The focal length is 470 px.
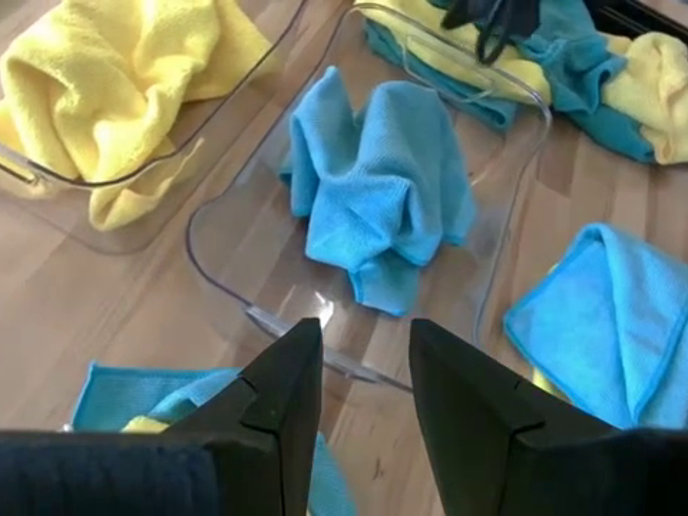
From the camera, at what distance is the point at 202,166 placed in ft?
1.186

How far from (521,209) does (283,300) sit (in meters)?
0.244

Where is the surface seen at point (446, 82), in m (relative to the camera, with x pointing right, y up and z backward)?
(0.101, 0.173, -0.462)

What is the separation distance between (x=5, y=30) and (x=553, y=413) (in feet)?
1.549

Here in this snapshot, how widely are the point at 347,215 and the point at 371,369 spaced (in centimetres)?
11.0

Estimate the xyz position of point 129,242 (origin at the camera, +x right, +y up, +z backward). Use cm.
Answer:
(-15.0, 1.0, -31.9)

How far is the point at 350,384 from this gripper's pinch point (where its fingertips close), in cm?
22.1

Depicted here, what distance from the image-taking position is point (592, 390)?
326mm

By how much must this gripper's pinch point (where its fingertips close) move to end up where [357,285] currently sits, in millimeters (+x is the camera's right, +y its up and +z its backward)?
(3, 0, -223)

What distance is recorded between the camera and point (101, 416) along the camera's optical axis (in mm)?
265

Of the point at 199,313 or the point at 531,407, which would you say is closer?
the point at 531,407

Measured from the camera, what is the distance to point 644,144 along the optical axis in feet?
1.652

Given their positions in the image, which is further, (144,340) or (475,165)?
(475,165)

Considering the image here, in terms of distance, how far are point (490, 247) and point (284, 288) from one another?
0.188 m

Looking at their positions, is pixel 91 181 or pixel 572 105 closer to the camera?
pixel 91 181

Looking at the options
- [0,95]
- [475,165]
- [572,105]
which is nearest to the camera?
[0,95]

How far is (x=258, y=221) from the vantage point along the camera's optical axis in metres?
0.354

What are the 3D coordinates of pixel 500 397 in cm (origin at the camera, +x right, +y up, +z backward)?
(2.3, -2.0, -6.8)

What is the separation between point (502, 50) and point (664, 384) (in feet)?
1.042

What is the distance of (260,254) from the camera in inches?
13.50

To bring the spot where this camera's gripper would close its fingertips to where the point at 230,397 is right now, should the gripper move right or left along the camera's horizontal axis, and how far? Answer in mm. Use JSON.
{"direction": "left", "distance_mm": 23}

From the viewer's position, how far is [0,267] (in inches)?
11.36

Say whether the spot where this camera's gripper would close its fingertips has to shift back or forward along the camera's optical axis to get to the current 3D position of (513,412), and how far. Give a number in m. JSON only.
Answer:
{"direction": "back", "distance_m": 0.046}

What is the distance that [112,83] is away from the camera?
12.02 inches

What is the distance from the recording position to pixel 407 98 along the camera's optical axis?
333mm

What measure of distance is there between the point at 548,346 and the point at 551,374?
2.2 centimetres

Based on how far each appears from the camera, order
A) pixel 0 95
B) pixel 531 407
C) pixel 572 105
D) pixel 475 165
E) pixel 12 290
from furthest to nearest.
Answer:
pixel 572 105 > pixel 475 165 > pixel 0 95 > pixel 12 290 > pixel 531 407
